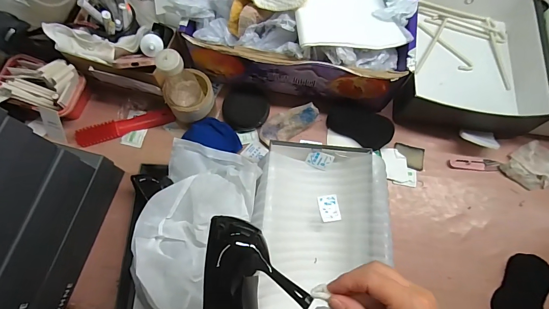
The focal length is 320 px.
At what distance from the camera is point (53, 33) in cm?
56.3

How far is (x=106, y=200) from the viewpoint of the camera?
0.595 meters

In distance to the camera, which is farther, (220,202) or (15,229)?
(220,202)

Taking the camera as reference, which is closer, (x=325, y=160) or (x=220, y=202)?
(x=220, y=202)

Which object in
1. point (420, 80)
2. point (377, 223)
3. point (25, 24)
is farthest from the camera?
point (420, 80)

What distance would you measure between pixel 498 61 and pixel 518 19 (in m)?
0.092

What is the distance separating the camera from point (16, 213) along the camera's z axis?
0.396 m

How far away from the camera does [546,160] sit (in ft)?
2.059

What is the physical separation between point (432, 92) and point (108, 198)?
2.225ft

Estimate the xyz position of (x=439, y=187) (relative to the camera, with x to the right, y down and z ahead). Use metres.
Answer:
(0.316, 0.064, 0.619)

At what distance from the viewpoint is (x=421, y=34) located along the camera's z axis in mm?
709

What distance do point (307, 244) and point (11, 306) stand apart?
1.437 feet

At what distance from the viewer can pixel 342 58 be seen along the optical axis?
526mm

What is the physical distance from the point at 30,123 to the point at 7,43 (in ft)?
0.510

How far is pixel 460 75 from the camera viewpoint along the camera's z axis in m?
0.683

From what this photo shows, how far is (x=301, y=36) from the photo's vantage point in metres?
0.508

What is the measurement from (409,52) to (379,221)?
282 millimetres

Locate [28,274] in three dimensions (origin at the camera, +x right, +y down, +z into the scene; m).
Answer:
(-0.335, 0.163, 0.440)

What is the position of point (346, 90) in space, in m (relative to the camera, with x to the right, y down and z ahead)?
(0.134, -0.120, 0.606)

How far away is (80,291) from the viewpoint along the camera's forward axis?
0.562 meters

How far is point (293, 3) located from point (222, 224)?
0.357 m

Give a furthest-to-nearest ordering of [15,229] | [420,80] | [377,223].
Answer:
[420,80]
[377,223]
[15,229]

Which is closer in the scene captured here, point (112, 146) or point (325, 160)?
point (325, 160)
